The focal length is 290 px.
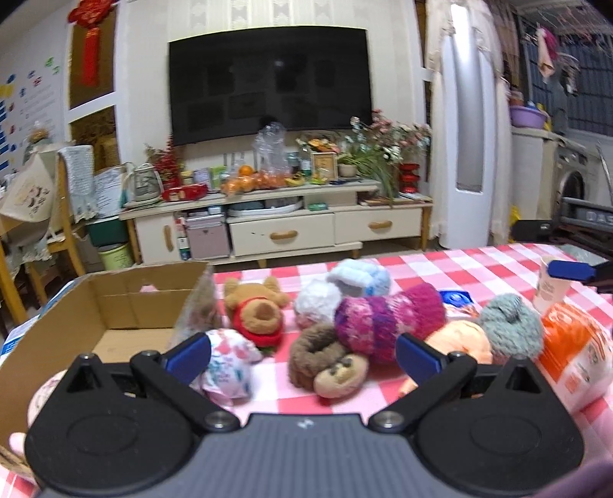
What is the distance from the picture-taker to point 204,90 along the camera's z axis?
1273 mm

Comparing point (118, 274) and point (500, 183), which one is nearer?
point (118, 274)

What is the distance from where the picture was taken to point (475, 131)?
4.009 feet

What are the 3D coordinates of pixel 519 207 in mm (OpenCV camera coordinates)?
(1531, -431, 1590)

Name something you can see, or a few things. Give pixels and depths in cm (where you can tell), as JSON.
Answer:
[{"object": "TV stand", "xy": [290, 218], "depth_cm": 138.9}, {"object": "plastic packet", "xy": [575, 356]}, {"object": "soft toys", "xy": [345, 326], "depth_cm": 25.6}, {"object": "table", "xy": [479, 261], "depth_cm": 52.6}, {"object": "television", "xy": [269, 81], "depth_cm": 131.0}, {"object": "cardboard box", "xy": [126, 307], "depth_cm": 34.9}]

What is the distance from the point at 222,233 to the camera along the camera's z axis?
53.32 inches

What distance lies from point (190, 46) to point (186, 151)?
0.645m

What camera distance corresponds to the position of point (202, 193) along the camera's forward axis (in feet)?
4.363

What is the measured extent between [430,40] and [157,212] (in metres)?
1.759

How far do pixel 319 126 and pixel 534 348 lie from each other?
152.4cm

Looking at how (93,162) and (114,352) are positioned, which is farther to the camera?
(93,162)

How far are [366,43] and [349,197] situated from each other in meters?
0.973

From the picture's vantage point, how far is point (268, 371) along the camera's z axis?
0.299 meters

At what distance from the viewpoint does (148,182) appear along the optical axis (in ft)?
4.393

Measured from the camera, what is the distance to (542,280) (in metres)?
0.334

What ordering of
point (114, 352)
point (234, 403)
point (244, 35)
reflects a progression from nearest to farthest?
1. point (234, 403)
2. point (114, 352)
3. point (244, 35)

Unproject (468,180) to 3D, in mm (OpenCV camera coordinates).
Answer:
(915, -486, 1360)

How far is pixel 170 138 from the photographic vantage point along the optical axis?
4.524 ft
